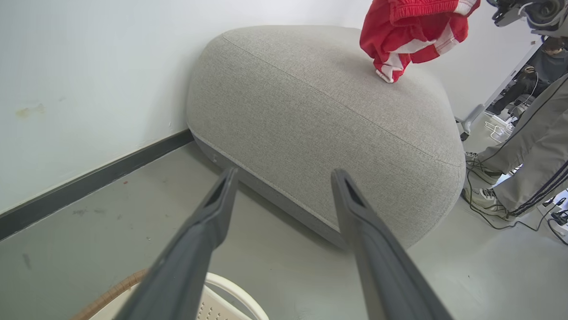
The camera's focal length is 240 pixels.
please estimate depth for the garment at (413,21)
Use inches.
14.6 in

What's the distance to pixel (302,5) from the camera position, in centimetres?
73.3 cm

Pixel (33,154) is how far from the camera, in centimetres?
33.1 cm

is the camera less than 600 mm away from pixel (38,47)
Yep

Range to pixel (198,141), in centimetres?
53.1 cm

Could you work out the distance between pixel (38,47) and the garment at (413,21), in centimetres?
52.7 cm

